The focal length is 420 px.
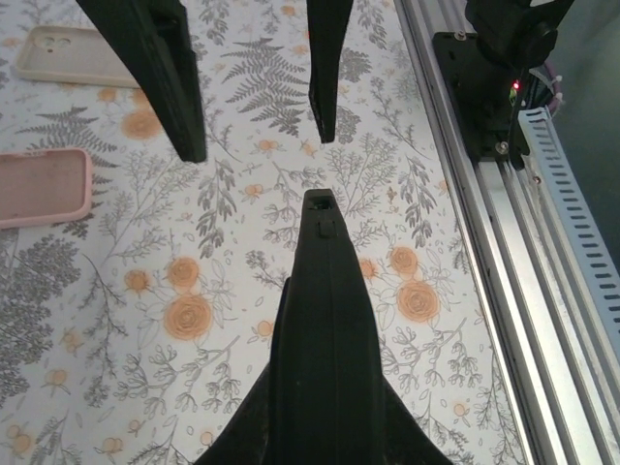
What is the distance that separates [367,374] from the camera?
0.068 m

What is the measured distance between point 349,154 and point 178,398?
0.934ft

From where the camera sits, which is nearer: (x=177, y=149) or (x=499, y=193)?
(x=177, y=149)

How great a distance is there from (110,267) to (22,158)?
0.147m

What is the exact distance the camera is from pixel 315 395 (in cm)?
6.4

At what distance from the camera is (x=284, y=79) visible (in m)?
0.488

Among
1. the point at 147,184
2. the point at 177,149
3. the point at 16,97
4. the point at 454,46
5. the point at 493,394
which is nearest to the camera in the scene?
the point at 177,149

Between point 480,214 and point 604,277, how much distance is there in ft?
0.436

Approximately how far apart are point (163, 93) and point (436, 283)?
0.311 meters

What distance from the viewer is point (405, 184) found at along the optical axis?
0.440m

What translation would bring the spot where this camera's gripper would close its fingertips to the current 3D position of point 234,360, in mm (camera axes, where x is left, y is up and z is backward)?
(64, -70, -247)

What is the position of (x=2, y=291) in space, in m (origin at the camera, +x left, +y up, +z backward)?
(0.255, -0.049, -0.347)

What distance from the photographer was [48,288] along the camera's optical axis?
1.154 feet

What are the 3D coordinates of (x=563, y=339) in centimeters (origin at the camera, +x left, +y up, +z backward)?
(-23.3, -9.8, -38.0)

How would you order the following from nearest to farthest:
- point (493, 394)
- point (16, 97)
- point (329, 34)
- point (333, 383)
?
point (333, 383) → point (329, 34) → point (493, 394) → point (16, 97)

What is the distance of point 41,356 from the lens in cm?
32.8

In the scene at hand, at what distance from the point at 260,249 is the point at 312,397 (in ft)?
1.077

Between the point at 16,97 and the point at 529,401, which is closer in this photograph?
the point at 529,401

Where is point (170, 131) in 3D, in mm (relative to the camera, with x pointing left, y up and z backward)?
(55, 40, -164)

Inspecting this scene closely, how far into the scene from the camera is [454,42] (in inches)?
21.00

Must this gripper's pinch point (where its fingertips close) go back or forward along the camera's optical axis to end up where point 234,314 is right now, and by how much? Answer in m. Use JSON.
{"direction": "forward", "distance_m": 0.264}

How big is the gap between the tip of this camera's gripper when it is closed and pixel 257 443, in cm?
3.8

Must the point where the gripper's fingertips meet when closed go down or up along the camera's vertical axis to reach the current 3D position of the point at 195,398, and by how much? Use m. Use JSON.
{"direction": "down", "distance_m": 0.095}

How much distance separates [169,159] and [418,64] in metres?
0.326

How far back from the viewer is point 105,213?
388mm

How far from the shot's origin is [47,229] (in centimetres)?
37.5
